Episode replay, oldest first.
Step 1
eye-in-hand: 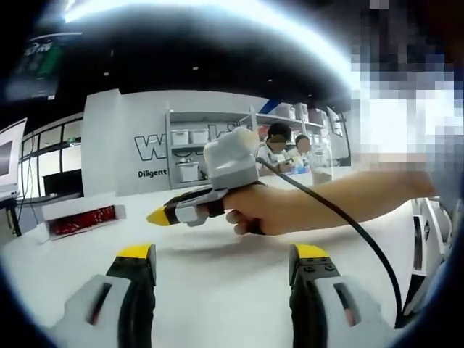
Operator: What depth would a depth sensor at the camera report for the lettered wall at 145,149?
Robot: Approximately 2.28 meters
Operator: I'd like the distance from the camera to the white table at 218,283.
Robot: Approximately 0.14 meters
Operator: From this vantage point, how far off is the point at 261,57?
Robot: Approximately 2.24 meters
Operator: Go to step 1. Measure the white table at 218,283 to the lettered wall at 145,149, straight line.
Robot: Approximately 2.63 meters
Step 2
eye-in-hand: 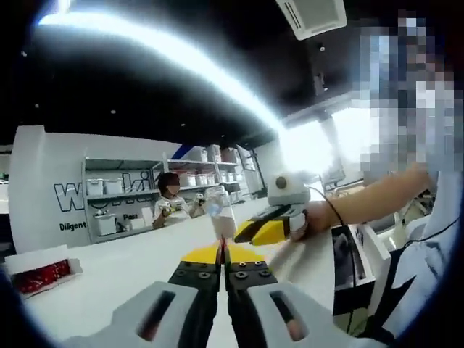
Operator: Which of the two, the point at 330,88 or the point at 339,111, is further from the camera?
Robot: The point at 339,111
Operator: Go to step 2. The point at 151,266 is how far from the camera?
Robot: Approximately 0.30 meters
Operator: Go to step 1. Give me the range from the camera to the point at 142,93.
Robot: Approximately 2.21 meters
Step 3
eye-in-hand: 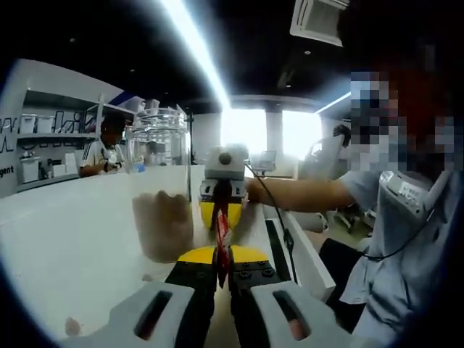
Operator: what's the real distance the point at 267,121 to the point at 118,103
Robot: Approximately 4.49 meters
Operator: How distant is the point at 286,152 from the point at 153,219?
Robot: Approximately 5.22 meters
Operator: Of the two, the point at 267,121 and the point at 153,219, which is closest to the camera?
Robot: The point at 153,219
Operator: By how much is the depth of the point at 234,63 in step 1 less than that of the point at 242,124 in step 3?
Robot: 2.56 meters
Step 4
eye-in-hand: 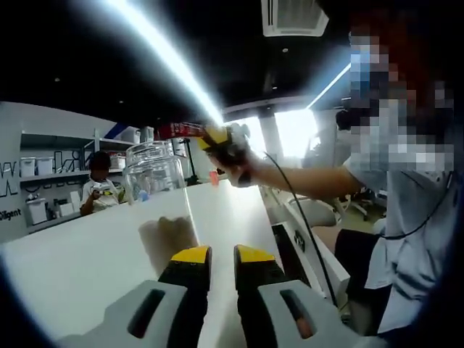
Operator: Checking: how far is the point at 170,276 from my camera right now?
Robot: Approximately 0.07 meters
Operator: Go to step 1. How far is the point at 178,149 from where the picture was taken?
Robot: Approximately 2.24 meters
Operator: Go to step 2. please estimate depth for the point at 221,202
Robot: Approximately 0.47 meters
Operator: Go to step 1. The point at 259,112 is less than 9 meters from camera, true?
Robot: Yes
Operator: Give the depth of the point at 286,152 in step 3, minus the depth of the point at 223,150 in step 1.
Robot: 4.67 meters
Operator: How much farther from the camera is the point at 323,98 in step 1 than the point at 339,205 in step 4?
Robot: 3.05 meters
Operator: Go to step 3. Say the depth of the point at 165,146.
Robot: Approximately 0.14 meters
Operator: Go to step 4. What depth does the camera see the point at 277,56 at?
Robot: Approximately 1.98 meters
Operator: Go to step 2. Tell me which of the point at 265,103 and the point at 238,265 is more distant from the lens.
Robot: The point at 265,103
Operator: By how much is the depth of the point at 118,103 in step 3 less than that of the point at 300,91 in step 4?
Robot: 1.04 meters
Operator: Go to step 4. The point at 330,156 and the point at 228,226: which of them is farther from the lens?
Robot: The point at 330,156
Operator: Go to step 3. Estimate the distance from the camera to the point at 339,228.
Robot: Approximately 1.49 meters
